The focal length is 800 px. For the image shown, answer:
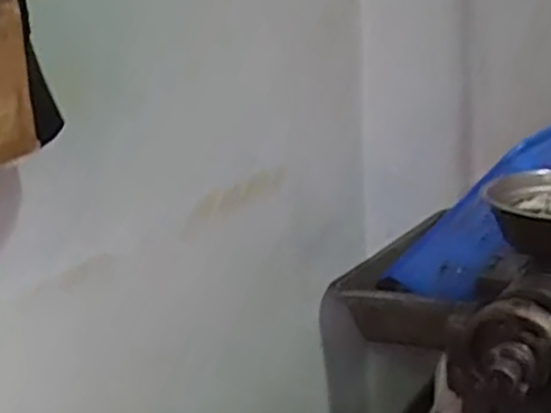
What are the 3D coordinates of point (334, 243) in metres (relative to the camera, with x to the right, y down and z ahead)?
(0.101, 0.065, 1.399)

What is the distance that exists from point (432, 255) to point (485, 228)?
0.392 feet

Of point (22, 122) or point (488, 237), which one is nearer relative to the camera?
point (22, 122)

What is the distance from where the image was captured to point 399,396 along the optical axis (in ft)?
4.771

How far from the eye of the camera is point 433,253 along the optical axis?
4.501ft

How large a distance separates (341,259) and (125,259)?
1.603 ft

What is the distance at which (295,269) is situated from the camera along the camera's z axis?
135.1 centimetres

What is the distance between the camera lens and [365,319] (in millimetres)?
1307

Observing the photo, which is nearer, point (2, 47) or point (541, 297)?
point (2, 47)

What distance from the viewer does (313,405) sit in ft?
4.693

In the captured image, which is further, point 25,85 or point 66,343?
point 66,343

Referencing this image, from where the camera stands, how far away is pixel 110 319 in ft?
3.129

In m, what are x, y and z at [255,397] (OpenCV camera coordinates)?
(-0.034, 0.328, 1.363)

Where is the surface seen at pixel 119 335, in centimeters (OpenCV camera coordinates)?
(-19.5, 16.1, 98.3)

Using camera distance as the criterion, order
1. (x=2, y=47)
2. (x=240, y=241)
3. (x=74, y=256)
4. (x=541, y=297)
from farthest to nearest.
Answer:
(x=240, y=241) → (x=74, y=256) → (x=541, y=297) → (x=2, y=47)

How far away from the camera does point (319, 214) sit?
133.1 centimetres

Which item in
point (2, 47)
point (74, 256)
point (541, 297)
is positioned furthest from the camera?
point (74, 256)

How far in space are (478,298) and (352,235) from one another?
1.105ft

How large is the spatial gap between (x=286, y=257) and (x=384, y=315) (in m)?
0.185

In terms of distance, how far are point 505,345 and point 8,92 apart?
20.95 inches

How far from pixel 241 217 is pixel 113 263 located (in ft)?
1.059

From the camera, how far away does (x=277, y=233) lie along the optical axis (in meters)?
1.285

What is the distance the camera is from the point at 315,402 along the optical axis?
1432 millimetres
